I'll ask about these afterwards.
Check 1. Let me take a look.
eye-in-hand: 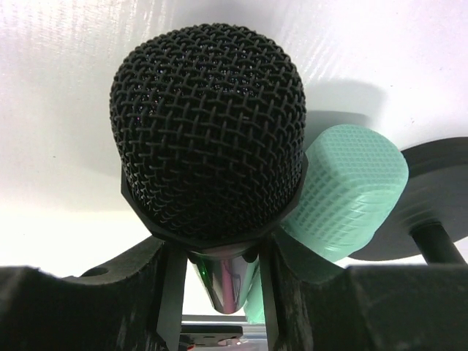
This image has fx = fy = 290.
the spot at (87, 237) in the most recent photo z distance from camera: 18.2 centimeters.
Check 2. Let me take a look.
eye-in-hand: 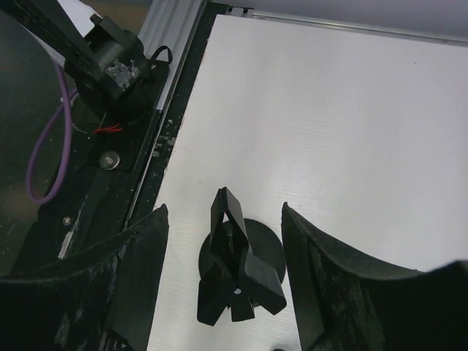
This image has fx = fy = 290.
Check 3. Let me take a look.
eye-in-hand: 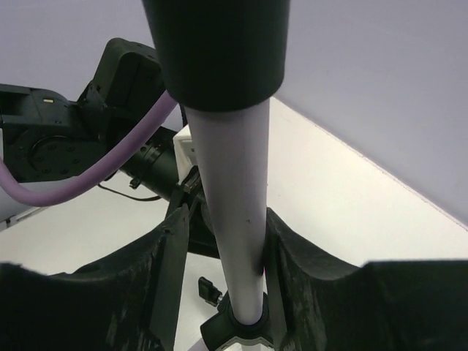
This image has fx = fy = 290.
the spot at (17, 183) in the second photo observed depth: 41.8 centimeters.
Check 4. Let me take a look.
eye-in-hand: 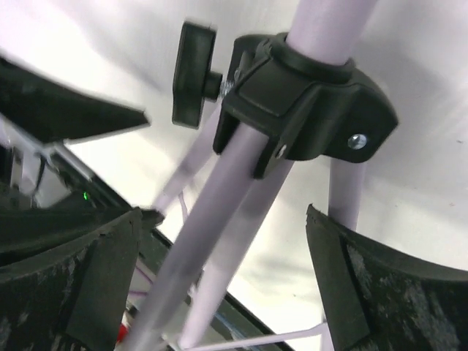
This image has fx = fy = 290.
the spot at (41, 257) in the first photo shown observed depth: 19.5 centimeters.
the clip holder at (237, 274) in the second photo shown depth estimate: 14.9 centimeters.
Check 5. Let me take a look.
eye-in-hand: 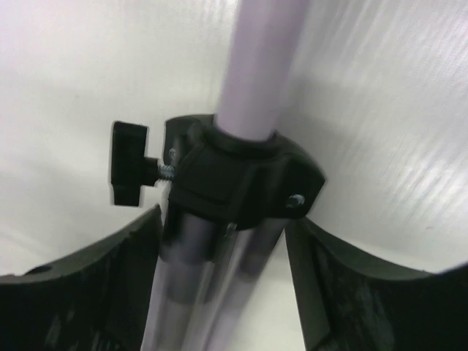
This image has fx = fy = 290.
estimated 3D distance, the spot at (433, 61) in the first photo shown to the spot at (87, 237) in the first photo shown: 20.5 centimeters.
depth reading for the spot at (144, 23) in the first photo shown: 9.1 centimeters.
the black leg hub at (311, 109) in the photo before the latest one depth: 8.0 centimeters.
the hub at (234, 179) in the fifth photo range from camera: 9.1 centimeters.
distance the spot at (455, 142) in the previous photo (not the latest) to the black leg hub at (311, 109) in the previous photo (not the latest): 8.4 centimeters.
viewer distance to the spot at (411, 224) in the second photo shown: 37.3 centimeters.
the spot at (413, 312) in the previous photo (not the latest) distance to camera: 5.9 centimeters.
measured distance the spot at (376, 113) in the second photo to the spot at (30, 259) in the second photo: 53.2 centimeters.
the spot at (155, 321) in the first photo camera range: 7.8 centimeters.
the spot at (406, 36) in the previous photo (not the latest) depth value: 11.1 centimeters.
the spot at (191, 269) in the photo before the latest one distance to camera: 10.3 centimeters.
